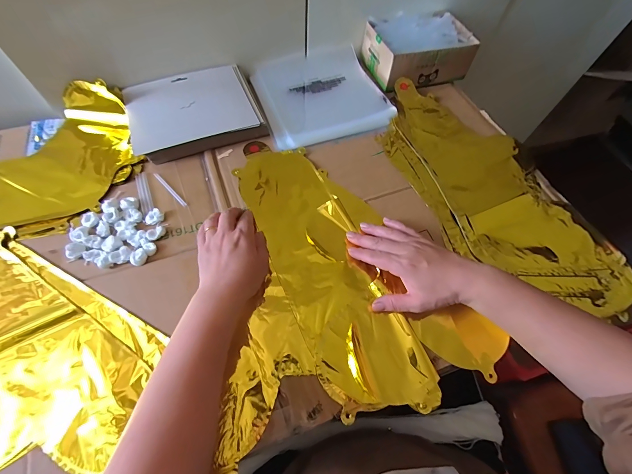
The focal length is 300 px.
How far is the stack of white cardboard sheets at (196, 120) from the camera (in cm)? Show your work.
Opposite edges: (130, 136), (258, 105)
Physical size ≈ 22.0 cm
Apparent size = √((258 − 130)² + (136 − 105)²) = 132 px
Depth = focal length × physical size ÷ apparent size = 300 × 22.0 ÷ 132 = 50.0 cm
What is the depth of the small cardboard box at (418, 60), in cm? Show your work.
Opposite edges: (362, 58), (479, 41)
Physical size ≈ 23.0 cm
Apparent size = √((479 − 362)² + (58 − 41)²) = 118 px
Depth = focal length × physical size ÷ apparent size = 300 × 23.0 ÷ 118 = 58.5 cm
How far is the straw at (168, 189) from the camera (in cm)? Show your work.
Opposite edges: (153, 173), (186, 207)
Physical size ≈ 7.0 cm
Apparent size = √((186 − 153)² + (207 − 173)²) = 47 px
Depth = focal length × physical size ÷ apparent size = 300 × 7.0 ÷ 47 = 44.7 cm
